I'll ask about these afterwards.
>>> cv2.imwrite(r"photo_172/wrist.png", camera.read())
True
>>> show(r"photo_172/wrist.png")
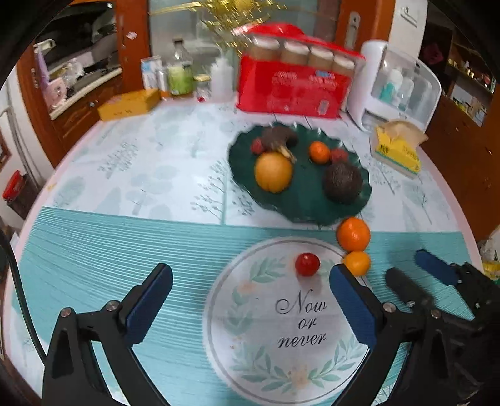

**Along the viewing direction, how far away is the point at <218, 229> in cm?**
23

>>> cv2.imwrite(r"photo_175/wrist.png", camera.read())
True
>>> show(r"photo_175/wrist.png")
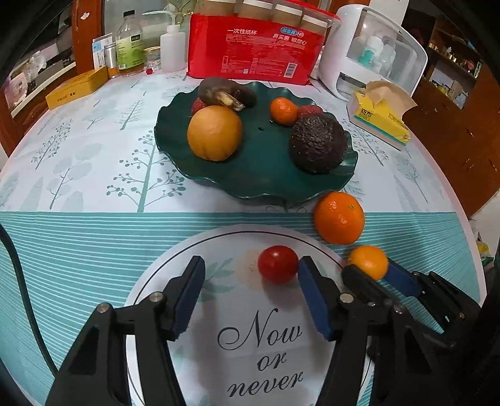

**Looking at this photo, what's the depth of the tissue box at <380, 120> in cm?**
27

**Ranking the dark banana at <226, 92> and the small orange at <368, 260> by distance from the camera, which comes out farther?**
dark banana

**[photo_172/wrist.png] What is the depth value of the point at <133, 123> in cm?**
40

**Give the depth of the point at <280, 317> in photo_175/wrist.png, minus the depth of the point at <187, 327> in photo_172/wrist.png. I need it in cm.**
-4

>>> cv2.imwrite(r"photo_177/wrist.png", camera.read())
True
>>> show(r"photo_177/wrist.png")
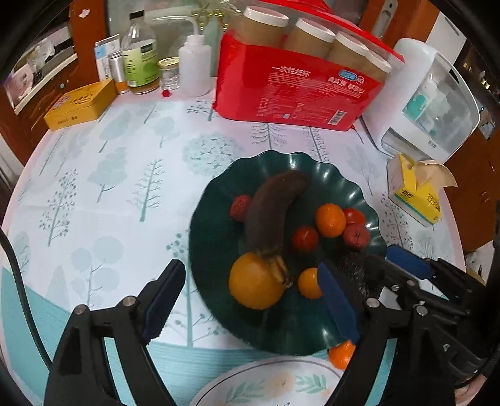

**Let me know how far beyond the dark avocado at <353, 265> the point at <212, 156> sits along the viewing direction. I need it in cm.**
10

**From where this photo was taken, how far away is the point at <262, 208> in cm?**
16

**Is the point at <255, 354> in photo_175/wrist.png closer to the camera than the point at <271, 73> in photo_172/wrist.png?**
yes

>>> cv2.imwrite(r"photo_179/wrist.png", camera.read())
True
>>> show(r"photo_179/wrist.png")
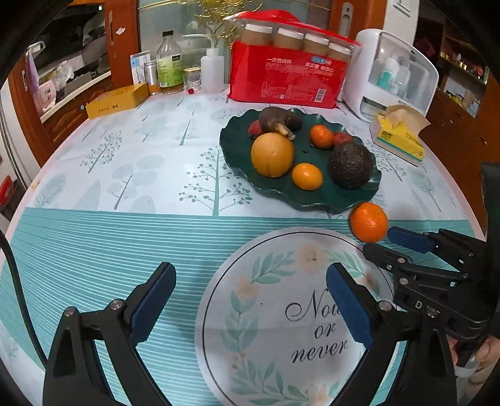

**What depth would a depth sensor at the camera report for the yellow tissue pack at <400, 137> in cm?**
30

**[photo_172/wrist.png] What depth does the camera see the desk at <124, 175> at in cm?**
28

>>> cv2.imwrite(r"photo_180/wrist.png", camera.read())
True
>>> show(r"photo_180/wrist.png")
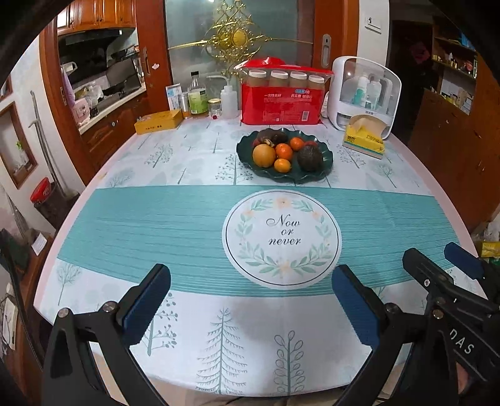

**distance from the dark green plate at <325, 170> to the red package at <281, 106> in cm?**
29

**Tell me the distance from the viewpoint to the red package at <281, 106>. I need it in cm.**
55

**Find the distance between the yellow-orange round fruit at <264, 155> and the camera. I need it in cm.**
40

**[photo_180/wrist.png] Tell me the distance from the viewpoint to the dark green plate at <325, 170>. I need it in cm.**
43

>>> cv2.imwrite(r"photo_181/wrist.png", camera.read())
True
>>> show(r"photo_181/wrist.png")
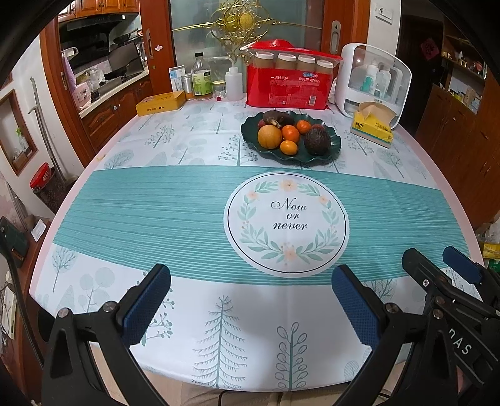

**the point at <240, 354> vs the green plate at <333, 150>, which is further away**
green plate at <333, 150>

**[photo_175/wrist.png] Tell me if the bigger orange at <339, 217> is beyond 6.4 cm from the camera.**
yes

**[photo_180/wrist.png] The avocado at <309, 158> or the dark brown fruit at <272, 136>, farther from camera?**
dark brown fruit

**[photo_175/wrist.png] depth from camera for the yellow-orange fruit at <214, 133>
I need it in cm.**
15

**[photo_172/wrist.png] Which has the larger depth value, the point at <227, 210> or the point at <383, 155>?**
point at <383, 155>

